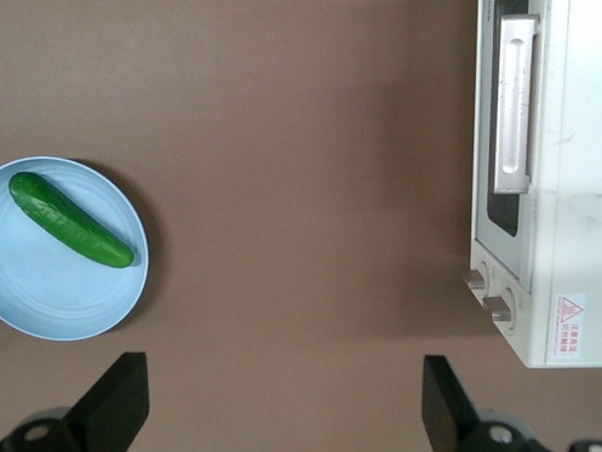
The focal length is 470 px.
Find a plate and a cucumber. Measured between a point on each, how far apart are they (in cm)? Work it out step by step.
Plate: pixel (53, 293), depth ≈ 57.2 cm
Cucumber: pixel (47, 206), depth ≈ 52.2 cm
Gap in the image plane ≈ 11.1 cm
Depth gap = 57.2 - 52.2 = 5.0 cm
Total distance = sqrt(gap in the image plane^2 + depth gap^2) = sqrt(11.1^2 + 5.0^2) = 12.2 cm
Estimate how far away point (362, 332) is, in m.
0.584
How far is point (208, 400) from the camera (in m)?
0.603
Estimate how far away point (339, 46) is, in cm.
52.2
